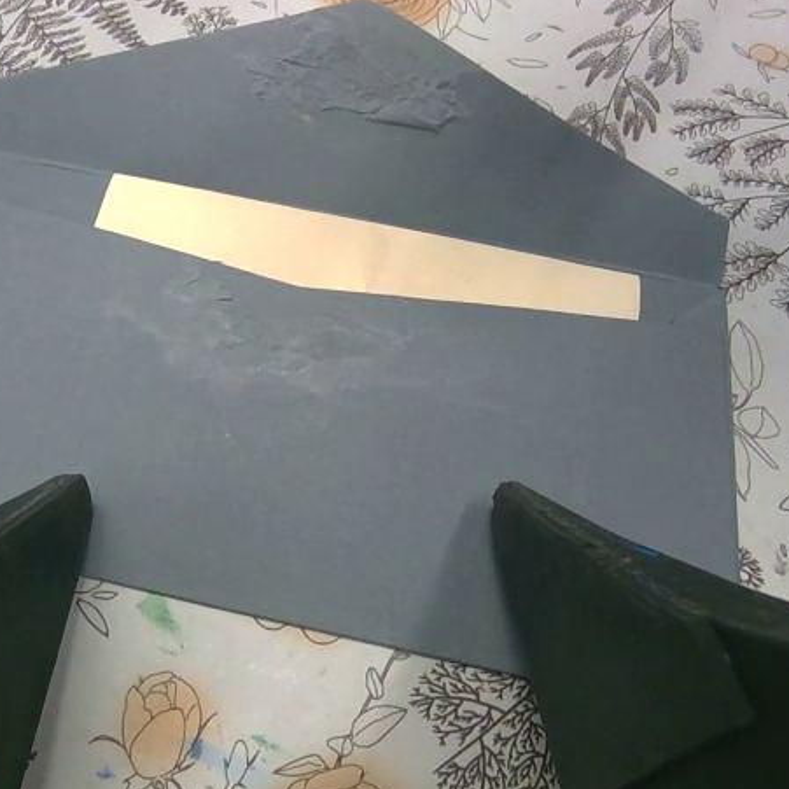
The approach-axis offset between the TCP and the envelope seen at x=293, y=439 is 0.016 m.
